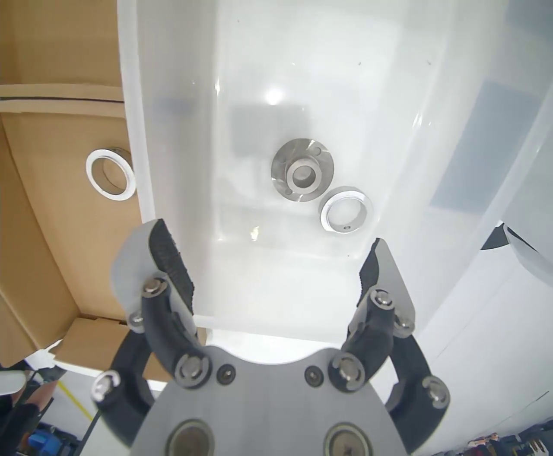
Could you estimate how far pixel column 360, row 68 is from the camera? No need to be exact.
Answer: Approx. 15 cm
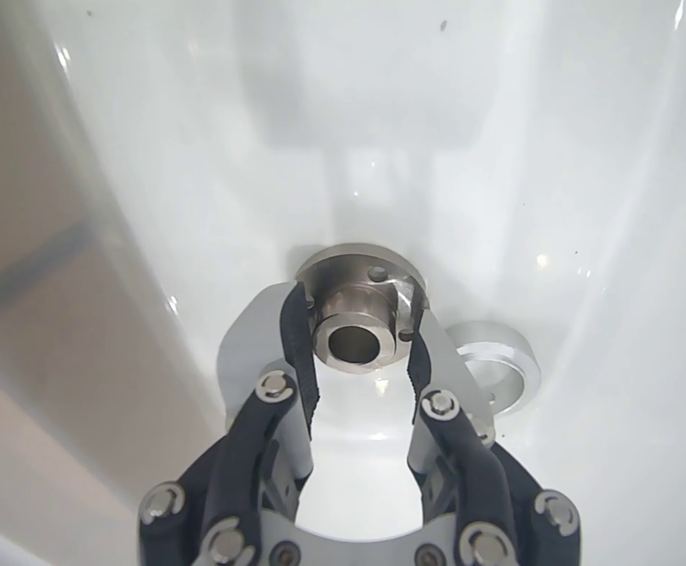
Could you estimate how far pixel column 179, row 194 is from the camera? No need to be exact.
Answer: Approx. 12 cm
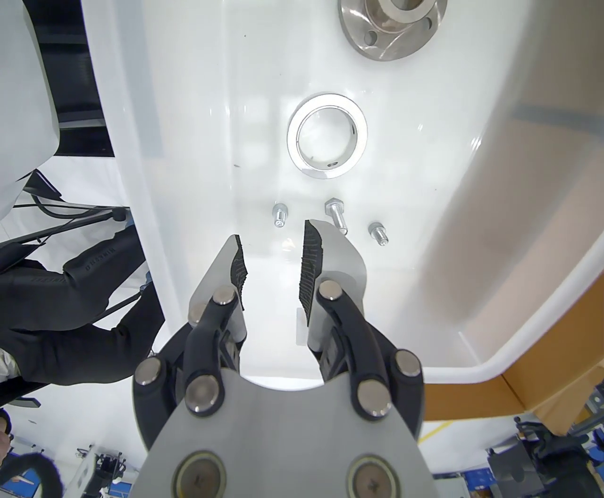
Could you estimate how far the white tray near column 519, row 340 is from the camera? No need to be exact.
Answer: Approx. 11 cm
